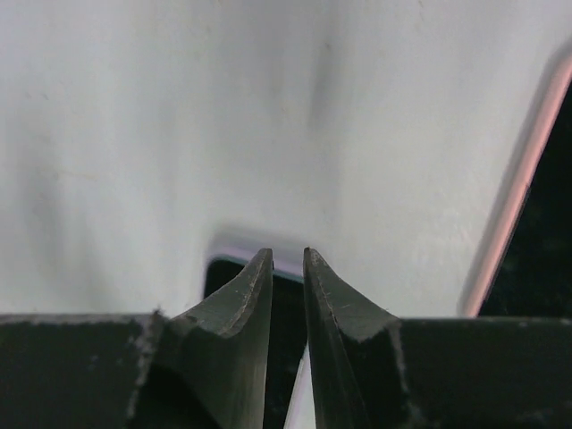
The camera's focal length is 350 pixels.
**Next: the spot at pixel x=177, y=56 or the spot at pixel x=46, y=197, which is closer to the camera?**
Comparing the spot at pixel x=177, y=56 with the spot at pixel x=46, y=197, the nearer to the camera is the spot at pixel x=177, y=56.

**Compute the depth of the spot at pixel x=23, y=29 in camera coordinates. Report lengths in inches. A rough figure will do.**
The spot at pixel x=23, y=29 appears at a camera distance of 9 in.

**Can you tell how far the spot at pixel x=168, y=222 is from the camera in inches? A rough figure will do.**
Seen from the camera, the spot at pixel x=168, y=222 lies at a depth of 9 in.

